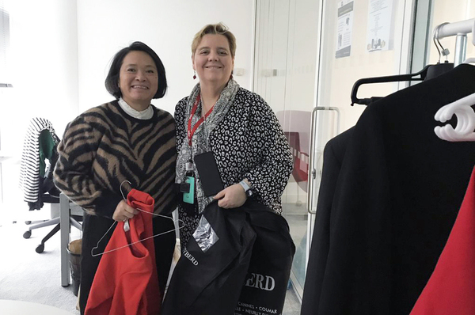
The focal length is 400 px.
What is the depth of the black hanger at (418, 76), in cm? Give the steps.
Edges: (351, 90), (452, 68)
Real span ≈ 21.9 cm
Span in the image = √((452 - 351)² + (90 - 68)²) = 103 px
Distance from the camera = focal length · real span / span in the image = 400 · 21.9 / 103 = 85.0 cm
